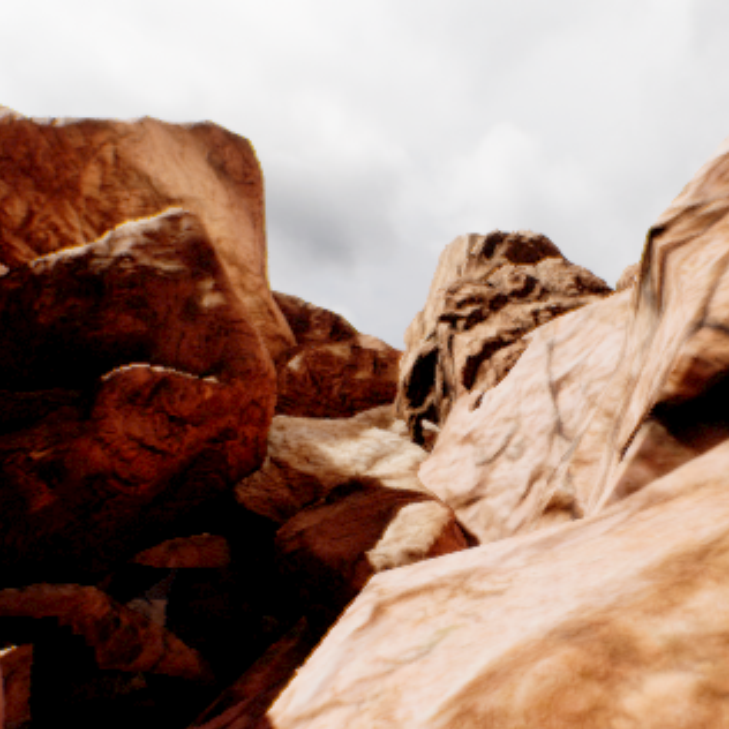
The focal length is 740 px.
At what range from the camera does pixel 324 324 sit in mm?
65233

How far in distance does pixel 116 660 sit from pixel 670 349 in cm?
2322

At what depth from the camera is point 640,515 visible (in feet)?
21.4

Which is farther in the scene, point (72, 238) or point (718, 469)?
point (72, 238)

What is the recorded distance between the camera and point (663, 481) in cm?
687

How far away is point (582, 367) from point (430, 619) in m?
19.7

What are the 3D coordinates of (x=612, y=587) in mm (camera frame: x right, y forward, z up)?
(1965, 5430, -1759)

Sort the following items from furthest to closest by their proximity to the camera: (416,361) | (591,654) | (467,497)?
(416,361)
(467,497)
(591,654)

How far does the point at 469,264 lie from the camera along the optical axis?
44062mm

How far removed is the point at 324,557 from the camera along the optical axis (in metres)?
24.4

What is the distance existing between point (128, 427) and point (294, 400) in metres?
21.7

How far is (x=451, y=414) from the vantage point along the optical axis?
29.8m

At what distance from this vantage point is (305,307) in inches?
2592

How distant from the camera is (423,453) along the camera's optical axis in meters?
31.5

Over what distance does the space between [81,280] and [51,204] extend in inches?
578

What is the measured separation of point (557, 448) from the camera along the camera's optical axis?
2310cm

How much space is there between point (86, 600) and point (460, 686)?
23.6m

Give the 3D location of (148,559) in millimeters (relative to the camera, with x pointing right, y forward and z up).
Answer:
(-8058, 29718, -7675)

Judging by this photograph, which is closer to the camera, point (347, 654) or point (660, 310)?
point (347, 654)

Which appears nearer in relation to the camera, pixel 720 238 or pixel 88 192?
pixel 720 238

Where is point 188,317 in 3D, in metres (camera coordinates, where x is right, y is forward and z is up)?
(-5.72, 27.35, 1.40)

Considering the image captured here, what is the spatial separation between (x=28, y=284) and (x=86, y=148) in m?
14.7

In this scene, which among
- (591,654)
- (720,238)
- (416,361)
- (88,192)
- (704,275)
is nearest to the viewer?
(591,654)
